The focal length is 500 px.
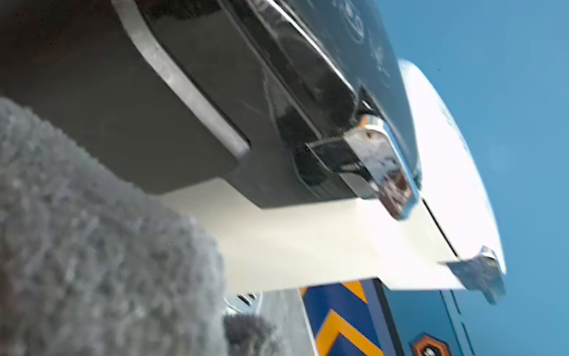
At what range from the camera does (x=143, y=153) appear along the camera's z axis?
202mm

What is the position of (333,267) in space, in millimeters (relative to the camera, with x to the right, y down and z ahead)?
(28, 55, 387)

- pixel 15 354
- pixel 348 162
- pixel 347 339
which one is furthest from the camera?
pixel 347 339

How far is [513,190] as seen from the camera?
0.669 metres

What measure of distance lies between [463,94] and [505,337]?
0.857 feet

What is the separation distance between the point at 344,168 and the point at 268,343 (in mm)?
151

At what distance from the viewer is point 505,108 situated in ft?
2.143

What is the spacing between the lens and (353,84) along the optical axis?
19.2cm

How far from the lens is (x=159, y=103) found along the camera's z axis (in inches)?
7.02

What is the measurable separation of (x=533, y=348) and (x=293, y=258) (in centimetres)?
41.9

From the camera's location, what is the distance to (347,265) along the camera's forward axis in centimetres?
38.3

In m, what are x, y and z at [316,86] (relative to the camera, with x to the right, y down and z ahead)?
(0.010, -0.031, 0.183)

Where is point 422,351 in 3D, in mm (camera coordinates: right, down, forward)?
(152, 190, 735)

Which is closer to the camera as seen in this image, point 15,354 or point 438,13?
point 15,354

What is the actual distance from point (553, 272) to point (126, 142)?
59.4 cm

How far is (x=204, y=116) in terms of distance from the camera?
187 mm

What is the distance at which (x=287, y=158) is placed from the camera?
0.223 meters

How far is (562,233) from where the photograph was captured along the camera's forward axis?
0.665 m

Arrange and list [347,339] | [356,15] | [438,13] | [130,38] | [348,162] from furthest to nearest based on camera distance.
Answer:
[347,339] → [438,13] → [348,162] → [356,15] → [130,38]

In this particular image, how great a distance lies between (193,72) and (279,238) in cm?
21.1

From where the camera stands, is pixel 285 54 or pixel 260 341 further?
pixel 285 54

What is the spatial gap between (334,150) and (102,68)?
0.322ft

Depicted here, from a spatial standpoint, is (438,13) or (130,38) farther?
(438,13)
